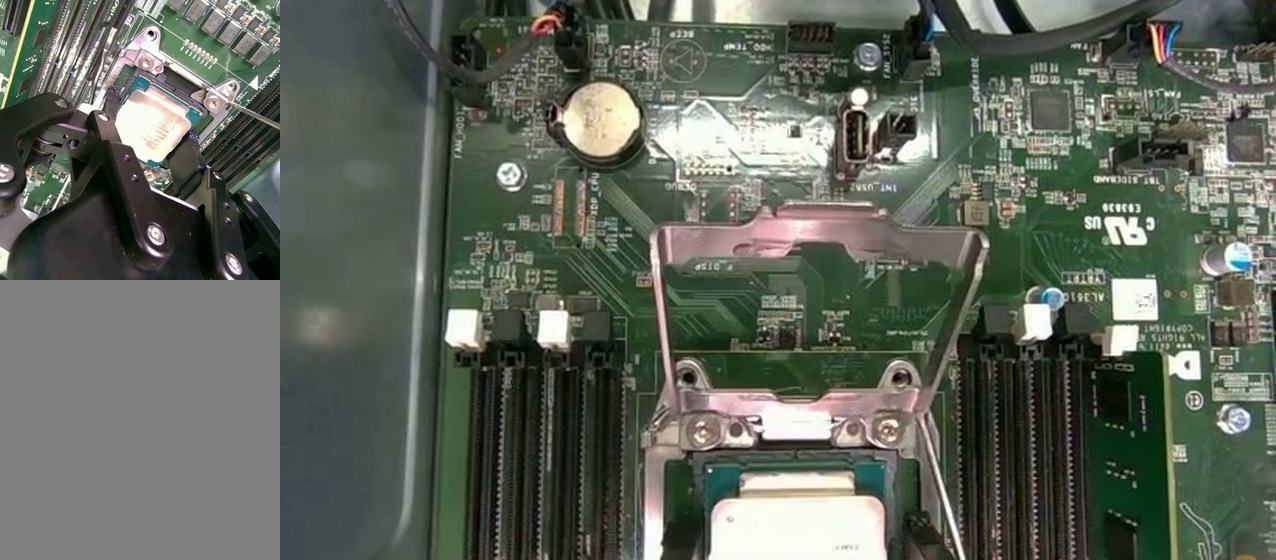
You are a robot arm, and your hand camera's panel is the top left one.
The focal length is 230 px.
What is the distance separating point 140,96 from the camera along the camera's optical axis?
0.449 feet

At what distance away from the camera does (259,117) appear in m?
0.143

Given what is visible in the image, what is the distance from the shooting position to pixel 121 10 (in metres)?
0.118

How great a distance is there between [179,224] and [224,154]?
0.315ft

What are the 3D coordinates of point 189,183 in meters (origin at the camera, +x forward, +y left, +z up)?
(0.122, -0.026, -0.023)

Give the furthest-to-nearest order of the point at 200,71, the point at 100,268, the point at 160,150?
the point at 160,150
the point at 200,71
the point at 100,268

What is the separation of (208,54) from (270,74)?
0.038 meters

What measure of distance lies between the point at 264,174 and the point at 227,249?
0.374ft

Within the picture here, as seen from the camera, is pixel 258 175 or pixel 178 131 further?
pixel 258 175

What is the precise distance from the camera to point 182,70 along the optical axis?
0.131 meters

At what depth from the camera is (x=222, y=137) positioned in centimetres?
15.5

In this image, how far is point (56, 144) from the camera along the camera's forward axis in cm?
10.2

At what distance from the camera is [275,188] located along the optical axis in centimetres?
15.9

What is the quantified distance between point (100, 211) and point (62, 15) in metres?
0.105

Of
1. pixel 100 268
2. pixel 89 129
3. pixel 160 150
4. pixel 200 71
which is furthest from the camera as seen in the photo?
pixel 160 150

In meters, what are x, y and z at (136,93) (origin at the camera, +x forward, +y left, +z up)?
(0.136, 0.002, 0.027)

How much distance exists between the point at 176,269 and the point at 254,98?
0.376 ft

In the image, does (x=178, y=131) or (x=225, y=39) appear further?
(x=178, y=131)

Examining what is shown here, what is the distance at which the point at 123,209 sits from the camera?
2.64 inches

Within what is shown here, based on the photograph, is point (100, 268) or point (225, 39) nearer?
point (100, 268)

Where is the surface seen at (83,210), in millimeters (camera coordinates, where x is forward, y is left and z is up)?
(66, 16, -20)

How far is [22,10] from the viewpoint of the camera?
11.3cm

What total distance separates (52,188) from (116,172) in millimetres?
141
